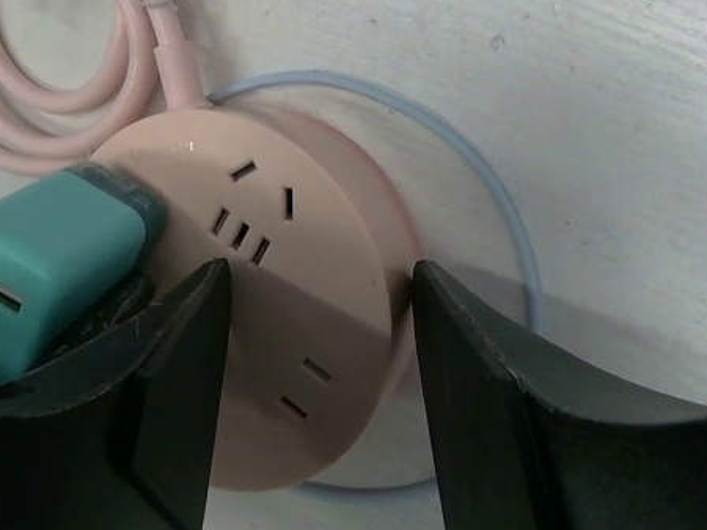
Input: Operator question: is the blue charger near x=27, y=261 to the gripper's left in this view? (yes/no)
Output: Yes
